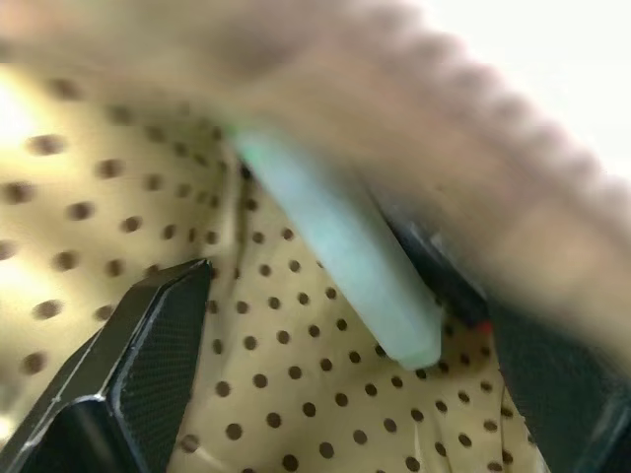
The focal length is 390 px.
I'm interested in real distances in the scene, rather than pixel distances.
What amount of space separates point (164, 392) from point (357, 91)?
0.218ft

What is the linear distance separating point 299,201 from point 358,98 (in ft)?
0.105

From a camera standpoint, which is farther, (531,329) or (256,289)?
(256,289)

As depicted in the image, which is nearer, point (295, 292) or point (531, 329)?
point (531, 329)

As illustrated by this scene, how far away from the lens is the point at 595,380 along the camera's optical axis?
2.37 inches

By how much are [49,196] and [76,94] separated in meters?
0.020

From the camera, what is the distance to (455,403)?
11.7cm

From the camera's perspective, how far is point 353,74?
0.226 ft

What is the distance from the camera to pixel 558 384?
0.226ft

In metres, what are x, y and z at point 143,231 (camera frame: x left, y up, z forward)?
(0.035, 0.001, 0.082)

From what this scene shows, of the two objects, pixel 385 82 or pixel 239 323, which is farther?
pixel 239 323

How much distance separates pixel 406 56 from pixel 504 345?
64 mm

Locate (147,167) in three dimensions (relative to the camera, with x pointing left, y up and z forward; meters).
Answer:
(0.036, 0.016, 0.087)

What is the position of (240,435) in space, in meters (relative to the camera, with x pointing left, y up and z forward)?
(0.017, -0.048, 0.093)

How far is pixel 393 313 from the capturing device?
0.103 meters

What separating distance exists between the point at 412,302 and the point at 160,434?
0.067 m

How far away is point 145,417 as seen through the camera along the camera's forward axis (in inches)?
2.57

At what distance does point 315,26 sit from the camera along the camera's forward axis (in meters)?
0.064

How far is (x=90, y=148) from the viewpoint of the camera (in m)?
0.079

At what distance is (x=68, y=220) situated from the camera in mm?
77

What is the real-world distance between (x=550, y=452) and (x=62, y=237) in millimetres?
100
